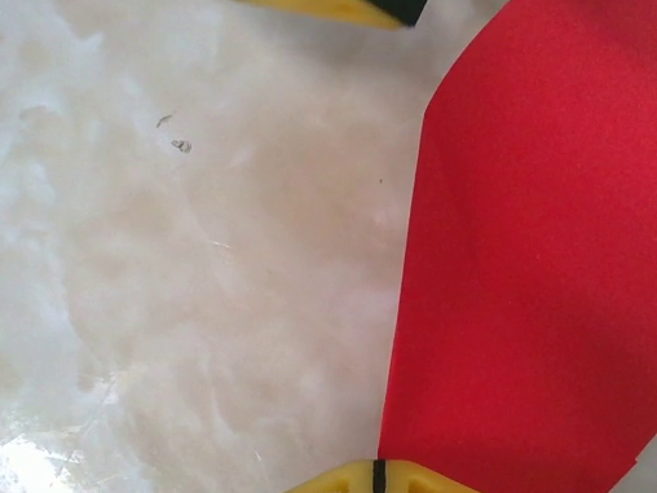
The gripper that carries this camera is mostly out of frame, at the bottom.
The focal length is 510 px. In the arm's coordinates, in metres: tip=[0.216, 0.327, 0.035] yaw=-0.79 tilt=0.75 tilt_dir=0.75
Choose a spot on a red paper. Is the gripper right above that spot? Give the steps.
Red paper: at (600, 227)
Spot straight below the gripper: (377, 481)
Gap right in the image: about 0.061 m
Gap up in the image: about 0.064 m
Image right, in the arm's axes = (cos(yaw), sin(yaw)) = (cos(-0.79), sin(-0.79)) = (0.704, -0.710)
Image up, in the arm's axes = (-sin(yaw), cos(yaw)) = (0.710, 0.704)
Move = gap right * image right + gap up * image up = 0.061 * (0.704, -0.710) + 0.064 * (0.710, 0.704) = (0.088, 0.002) m
Goal = tip + move = (0.216, 0.327) + (0.088, 0.002) = (0.304, 0.329) m
Distance to move = sqrt(0.088^2 + 0.002^2) = 0.088 m
Lined up (within 0.02 m)? 0.088 >= 0.02, so no
